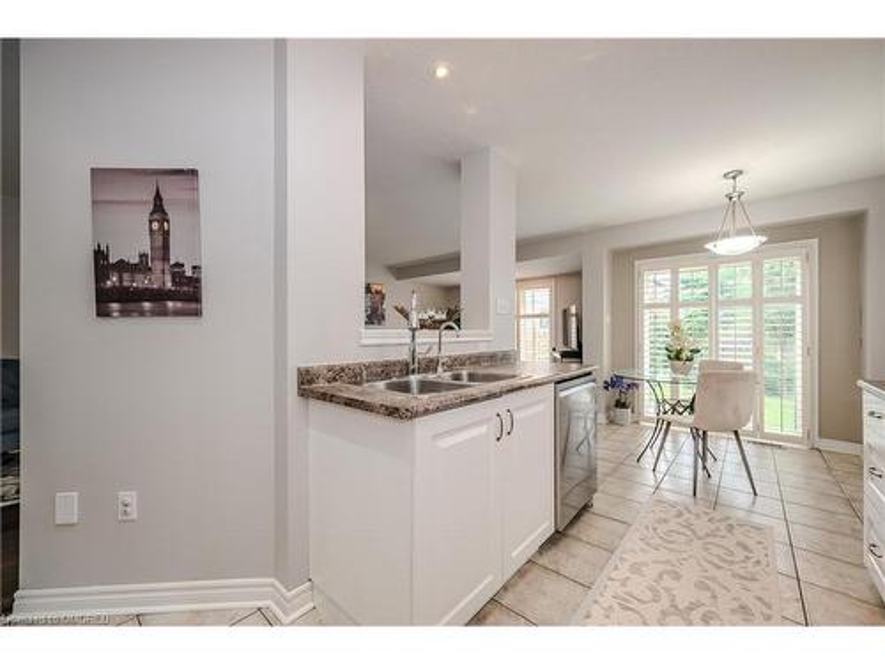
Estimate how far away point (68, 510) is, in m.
1.35
